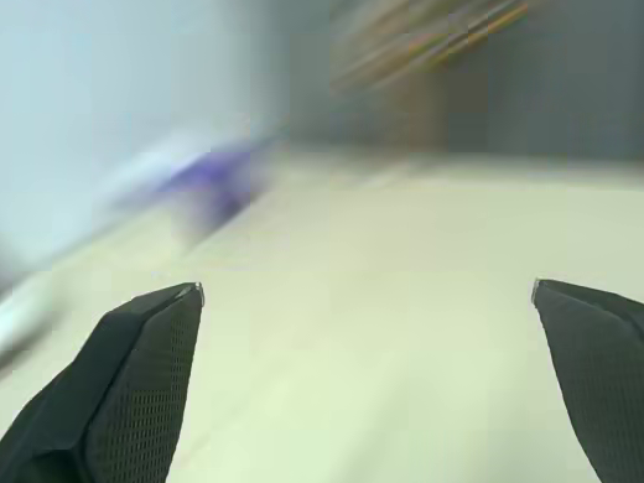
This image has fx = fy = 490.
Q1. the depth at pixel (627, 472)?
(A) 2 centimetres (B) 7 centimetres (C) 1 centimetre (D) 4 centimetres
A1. B

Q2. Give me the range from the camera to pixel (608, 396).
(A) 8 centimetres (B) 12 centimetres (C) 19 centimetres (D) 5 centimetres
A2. A

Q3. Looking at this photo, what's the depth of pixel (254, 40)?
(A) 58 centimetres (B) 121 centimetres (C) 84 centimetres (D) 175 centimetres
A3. C

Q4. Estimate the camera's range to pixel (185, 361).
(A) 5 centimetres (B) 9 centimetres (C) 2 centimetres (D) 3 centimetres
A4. B

